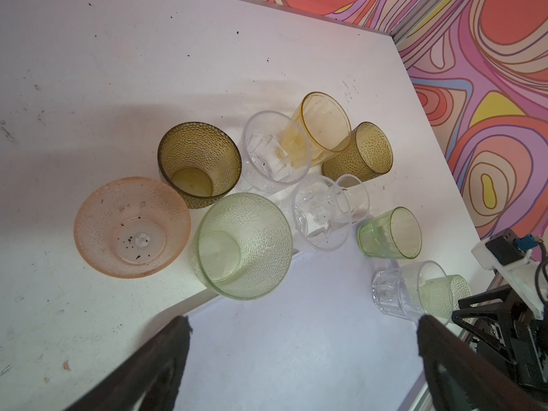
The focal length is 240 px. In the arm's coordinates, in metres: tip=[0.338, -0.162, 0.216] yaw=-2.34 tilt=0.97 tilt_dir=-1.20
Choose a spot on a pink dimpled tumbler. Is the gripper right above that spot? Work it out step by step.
Pink dimpled tumbler: pixel (132, 227)
Where the gripper would land: (202, 311)
Offset right in the image ≈ -0.079 m
Offset up in the image ≈ 0.074 m
Image right, in the arm's axes = (cos(yaw), sin(yaw)) = (cos(-2.34), sin(-2.34)) = (-0.696, -0.718)
Image up, in the arm's axes = (-sin(yaw), cos(yaw)) = (0.718, -0.696)
Move = offset right × image right + offset up × image up = -0.079 × (-0.696, -0.718) + 0.074 × (0.718, -0.696) = (0.108, 0.005) m
New position = tip + move = (0.338, -0.162) + (0.108, 0.005) = (0.446, -0.157) m
Length of the move = √(0.108² + 0.005²) = 0.108 m
Lined up (within 0.02 m)? 0.108 ≥ 0.02, so no
